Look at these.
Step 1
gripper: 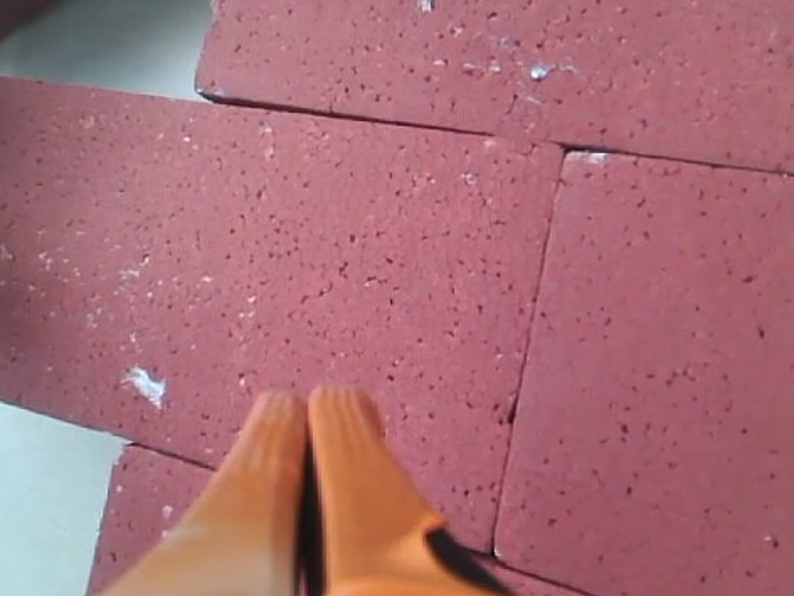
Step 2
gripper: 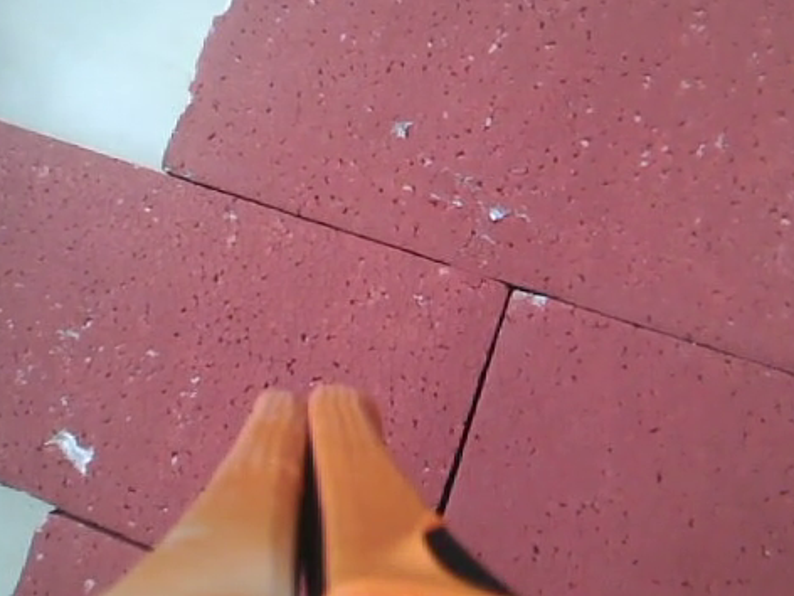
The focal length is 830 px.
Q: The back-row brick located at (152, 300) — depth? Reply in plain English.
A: About 0.286 metres.
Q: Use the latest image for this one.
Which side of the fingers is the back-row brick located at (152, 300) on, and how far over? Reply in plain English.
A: For the back-row brick located at (152, 300): 0.054 metres to the left.
